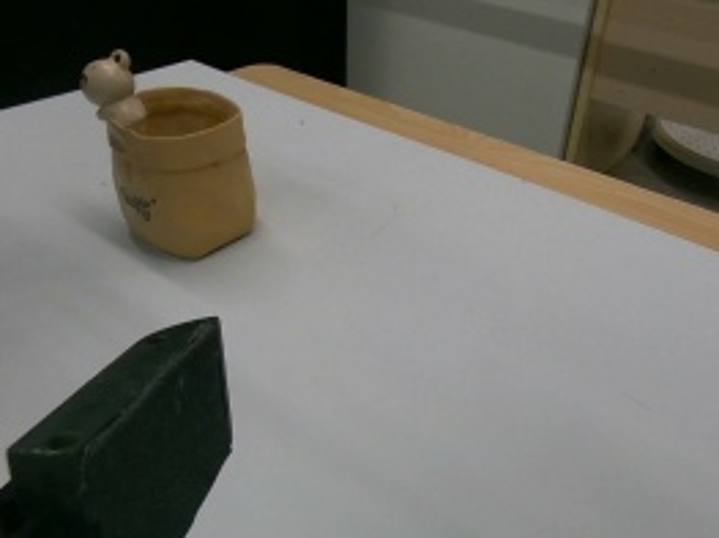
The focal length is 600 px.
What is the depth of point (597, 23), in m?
1.366
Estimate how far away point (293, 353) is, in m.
0.296
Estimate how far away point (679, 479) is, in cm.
25.1
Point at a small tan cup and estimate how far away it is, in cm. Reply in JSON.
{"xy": [181, 178], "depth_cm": 31.8}
